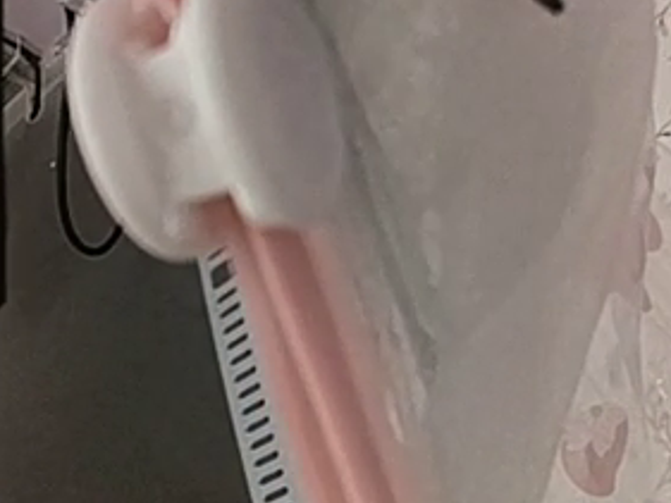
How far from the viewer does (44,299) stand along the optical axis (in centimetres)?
64.3

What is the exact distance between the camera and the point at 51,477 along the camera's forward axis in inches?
22.62

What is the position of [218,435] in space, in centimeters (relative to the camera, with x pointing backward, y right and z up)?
(-48.9, -7.2, -11.3)

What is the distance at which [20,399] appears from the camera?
2.047 ft

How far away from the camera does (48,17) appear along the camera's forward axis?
73.0cm

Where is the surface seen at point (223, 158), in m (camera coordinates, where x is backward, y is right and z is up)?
(-0.052, -0.007, 0.006)

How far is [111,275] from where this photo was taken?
59.7cm

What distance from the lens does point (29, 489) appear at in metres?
0.585

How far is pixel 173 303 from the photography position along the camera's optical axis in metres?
0.547

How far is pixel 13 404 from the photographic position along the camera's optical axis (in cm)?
62.8

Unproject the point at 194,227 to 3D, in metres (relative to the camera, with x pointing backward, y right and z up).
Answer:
(-0.052, -0.009, 0.001)

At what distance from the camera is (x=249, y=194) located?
0.052 m
